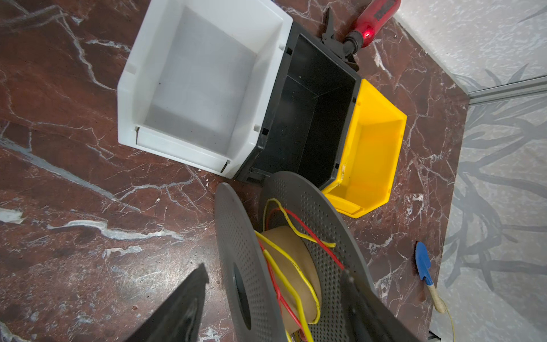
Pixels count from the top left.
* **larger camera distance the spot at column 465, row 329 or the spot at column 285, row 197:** the spot at column 465, row 329
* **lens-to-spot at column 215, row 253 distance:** 269 millimetres
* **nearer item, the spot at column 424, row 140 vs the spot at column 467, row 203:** the spot at column 424, row 140
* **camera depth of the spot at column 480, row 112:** 626 millimetres
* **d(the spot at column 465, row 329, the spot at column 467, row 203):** 343 millimetres
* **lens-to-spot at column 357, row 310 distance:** 75 millimetres
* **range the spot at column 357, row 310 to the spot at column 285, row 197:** 142 millimetres
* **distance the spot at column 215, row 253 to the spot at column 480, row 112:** 888 millimetres
